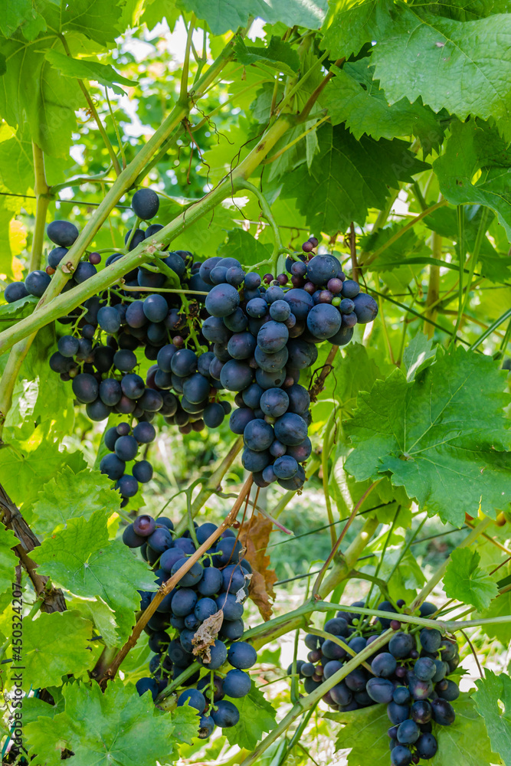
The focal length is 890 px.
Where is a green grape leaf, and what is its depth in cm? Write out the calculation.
Pixel: (348, 178)
Opposite edges: (284, 197), (408, 149)
Size in the image = sqrt((408 - 284)^2 + (197 - 149)^2) = 133 px
True size ≈ 10.9 cm
Depth = focal length * true size / size in the image = 890 * 10.9 / 133 = 72.9 cm
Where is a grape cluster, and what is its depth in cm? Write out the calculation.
Pixel: (277, 350)
Opposite edges: (261, 486), (305, 242)
Size in the image = sqrt((305 - 261)^2 + (486 - 242)^2) = 248 px
True size ≈ 16.2 cm
Depth = focal length * true size / size in the image = 890 * 16.2 / 248 = 58.1 cm
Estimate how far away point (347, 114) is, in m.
0.642
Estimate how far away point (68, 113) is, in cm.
70.6
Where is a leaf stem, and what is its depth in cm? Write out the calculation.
Pixel: (95, 114)
Opposite edges: (60, 34), (119, 174)
Size in the image = sqrt((119 - 60)^2 + (174 - 34)^2) = 152 px
True size ≈ 11.0 cm
Depth = focal length * true size / size in the image = 890 * 11.0 / 152 = 64.4 cm
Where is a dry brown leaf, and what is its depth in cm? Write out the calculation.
Pixel: (259, 562)
Opposite edges: (253, 516), (266, 619)
Size in the image = sqrt((266 - 253)^2 + (619 - 516)^2) = 104 px
True size ≈ 8.2 cm
Depth = focal length * true size / size in the image = 890 * 8.2 / 104 = 70.2 cm
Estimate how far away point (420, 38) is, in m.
0.602
